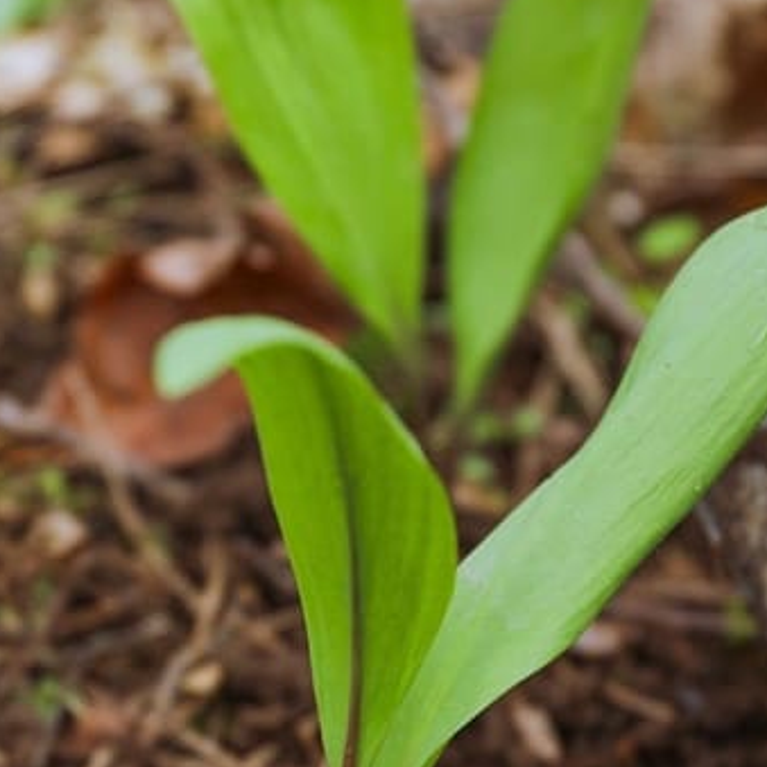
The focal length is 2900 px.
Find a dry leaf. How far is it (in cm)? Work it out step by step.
Pixel: (152, 313)
Opposite edges: (69, 428), (302, 247)
Size in pixels = √((302 - 69)² + (428 - 247)²) = 295 px
Physical size ≈ 8.5 cm
Distance = focal length · physical size / size in pixels = 2900 · 8.5 / 295 = 83.6 cm
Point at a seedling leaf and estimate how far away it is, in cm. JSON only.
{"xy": [627, 471], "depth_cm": 57.7}
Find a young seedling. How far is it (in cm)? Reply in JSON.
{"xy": [544, 553], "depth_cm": 58.4}
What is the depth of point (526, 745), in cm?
73.8
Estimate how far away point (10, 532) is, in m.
0.795
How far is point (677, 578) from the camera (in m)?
0.797
